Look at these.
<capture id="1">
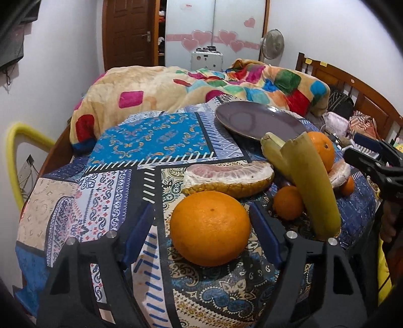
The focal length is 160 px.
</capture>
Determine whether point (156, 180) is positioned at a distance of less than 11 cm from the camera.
no
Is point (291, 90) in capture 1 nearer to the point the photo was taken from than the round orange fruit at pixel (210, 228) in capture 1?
no
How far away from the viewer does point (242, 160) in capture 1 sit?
around 21.5 cm
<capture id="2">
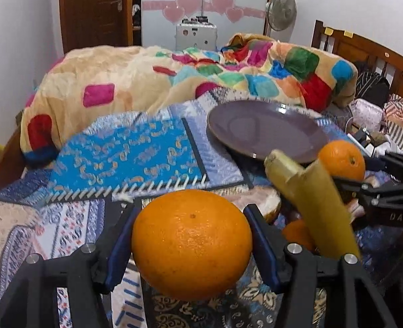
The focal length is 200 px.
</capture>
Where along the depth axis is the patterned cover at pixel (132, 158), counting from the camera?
around 25.7 cm
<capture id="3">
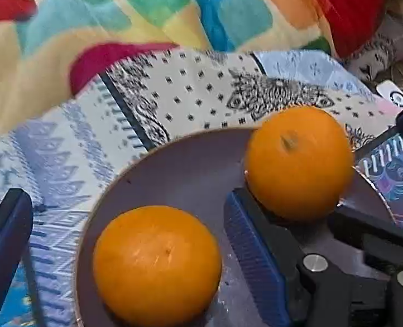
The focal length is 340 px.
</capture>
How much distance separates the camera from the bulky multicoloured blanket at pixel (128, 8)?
around 42.7 cm
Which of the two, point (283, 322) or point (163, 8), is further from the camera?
point (163, 8)
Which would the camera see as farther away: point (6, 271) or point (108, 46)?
point (108, 46)
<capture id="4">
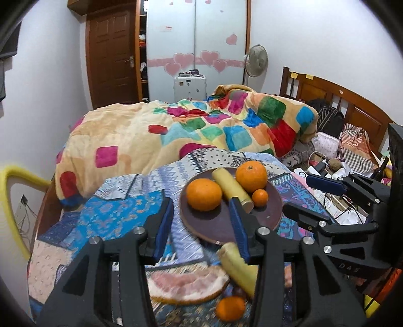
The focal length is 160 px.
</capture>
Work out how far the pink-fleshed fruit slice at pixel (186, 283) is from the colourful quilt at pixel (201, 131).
around 55.1 cm
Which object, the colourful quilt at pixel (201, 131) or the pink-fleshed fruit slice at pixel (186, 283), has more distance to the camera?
the colourful quilt
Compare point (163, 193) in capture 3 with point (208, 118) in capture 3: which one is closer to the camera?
point (163, 193) in capture 3
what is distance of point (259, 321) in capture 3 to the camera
around 17.9 cm
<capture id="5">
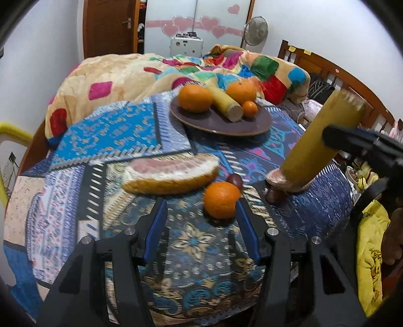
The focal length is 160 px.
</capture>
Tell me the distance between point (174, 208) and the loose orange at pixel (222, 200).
around 5.1 cm
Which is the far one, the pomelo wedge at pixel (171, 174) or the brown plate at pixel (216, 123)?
the brown plate
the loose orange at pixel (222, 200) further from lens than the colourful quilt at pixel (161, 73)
no
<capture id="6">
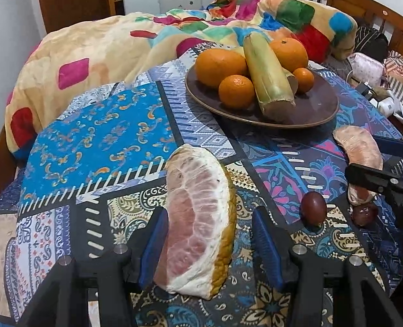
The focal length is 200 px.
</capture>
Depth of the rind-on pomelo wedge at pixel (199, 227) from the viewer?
around 11.4 cm
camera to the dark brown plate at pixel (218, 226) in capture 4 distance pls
around 24.5 cm
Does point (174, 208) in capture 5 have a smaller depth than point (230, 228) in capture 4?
yes
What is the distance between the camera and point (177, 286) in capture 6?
around 10.2 cm
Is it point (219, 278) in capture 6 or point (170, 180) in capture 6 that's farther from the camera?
point (170, 180) in capture 6
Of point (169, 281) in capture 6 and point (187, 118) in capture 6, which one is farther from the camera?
point (187, 118) in capture 6
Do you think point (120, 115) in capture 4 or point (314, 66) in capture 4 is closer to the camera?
point (120, 115) in capture 4
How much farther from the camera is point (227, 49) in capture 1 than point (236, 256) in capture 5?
155.6 cm
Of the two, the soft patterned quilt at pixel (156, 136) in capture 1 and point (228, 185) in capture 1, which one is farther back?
the soft patterned quilt at pixel (156, 136) in capture 1
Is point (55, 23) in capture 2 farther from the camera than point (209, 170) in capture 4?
yes
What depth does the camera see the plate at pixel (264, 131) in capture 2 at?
around 31.5 cm
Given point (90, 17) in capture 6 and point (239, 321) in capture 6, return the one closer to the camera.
point (239, 321) in capture 6
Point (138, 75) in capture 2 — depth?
around 53.9 cm
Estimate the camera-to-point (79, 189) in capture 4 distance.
around 45.1 cm
